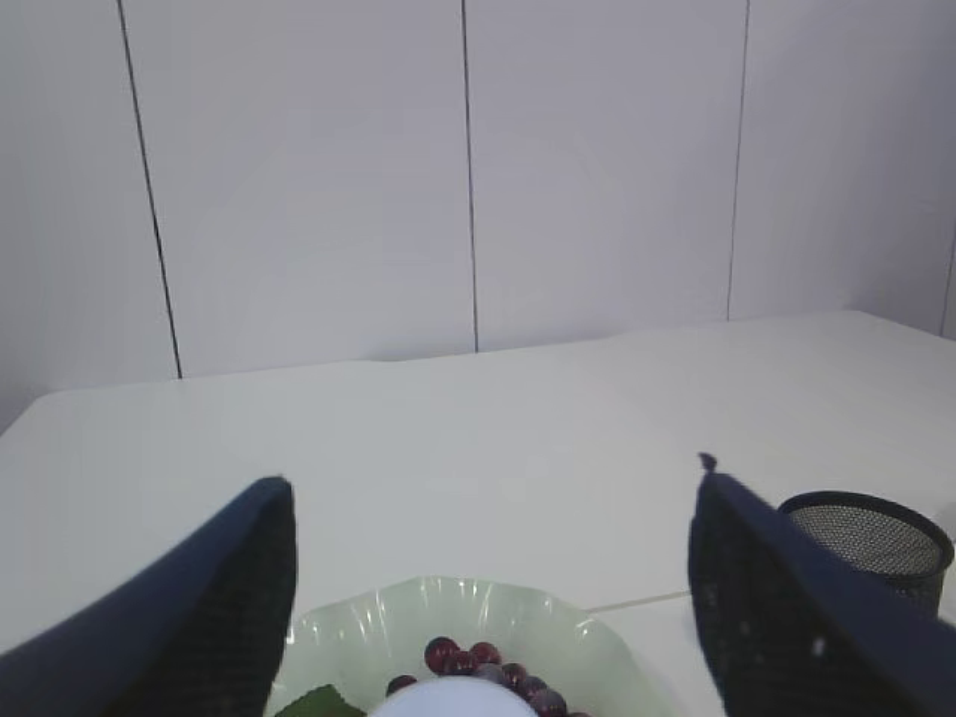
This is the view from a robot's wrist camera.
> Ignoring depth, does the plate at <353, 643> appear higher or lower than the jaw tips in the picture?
lower
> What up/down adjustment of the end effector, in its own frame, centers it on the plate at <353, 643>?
234 mm down
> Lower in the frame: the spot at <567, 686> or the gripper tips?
the spot at <567, 686>
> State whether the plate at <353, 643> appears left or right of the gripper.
left
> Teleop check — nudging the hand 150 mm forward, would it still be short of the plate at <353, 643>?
yes
